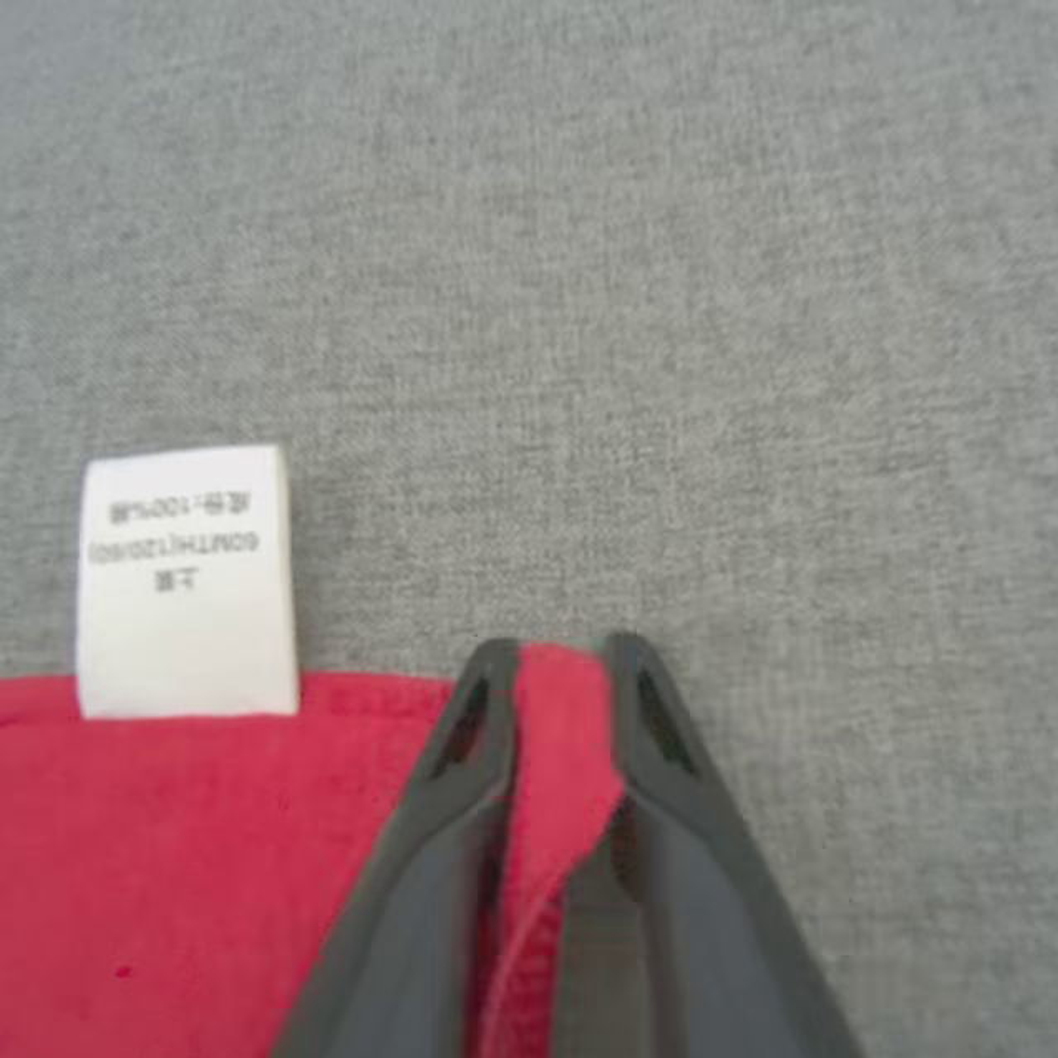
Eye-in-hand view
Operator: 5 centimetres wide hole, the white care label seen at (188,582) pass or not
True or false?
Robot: True.
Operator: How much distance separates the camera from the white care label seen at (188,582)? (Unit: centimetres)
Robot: Close to 9.9 centimetres.
